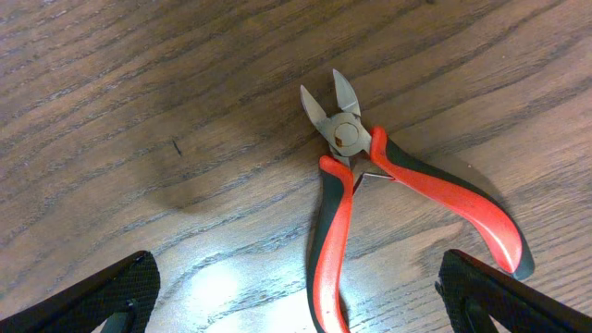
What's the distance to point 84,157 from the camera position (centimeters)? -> approximately 11.1 cm
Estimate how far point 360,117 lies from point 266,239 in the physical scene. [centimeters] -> approximately 5.9 cm
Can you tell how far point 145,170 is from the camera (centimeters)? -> approximately 11.3 cm
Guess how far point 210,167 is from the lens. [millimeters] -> approximately 113 mm
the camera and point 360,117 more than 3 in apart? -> yes
